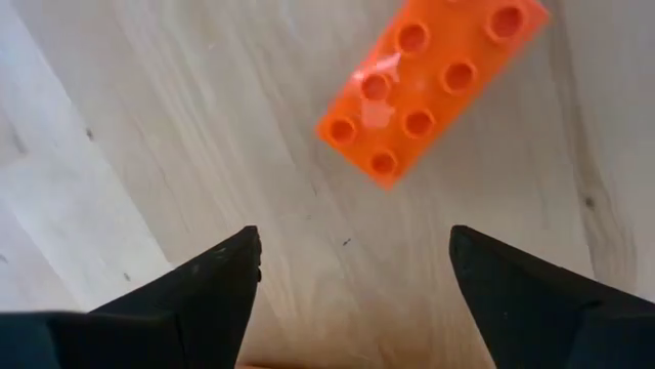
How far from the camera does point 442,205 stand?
12.6 centimetres

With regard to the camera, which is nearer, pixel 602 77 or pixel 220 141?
pixel 602 77

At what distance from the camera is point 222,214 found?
157 mm

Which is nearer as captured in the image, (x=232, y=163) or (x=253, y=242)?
(x=253, y=242)

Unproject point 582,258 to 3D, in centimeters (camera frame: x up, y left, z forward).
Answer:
(-2.6, -9.2, 12.0)

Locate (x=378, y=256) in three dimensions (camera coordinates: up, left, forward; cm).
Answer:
(-2.9, -2.0, 14.2)

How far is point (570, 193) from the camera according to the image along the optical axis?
11.3cm

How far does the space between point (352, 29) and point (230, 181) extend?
82 mm

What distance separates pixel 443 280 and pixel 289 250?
69 mm

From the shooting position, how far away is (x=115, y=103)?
0.150m

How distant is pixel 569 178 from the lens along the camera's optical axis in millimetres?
111

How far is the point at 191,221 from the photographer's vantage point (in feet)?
0.538

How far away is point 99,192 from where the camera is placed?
174 mm

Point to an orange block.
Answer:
(430,87)

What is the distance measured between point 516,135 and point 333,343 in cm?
12.9

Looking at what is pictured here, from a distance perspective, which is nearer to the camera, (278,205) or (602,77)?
(602,77)

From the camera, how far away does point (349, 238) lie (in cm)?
14.3

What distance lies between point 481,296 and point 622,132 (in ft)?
0.226
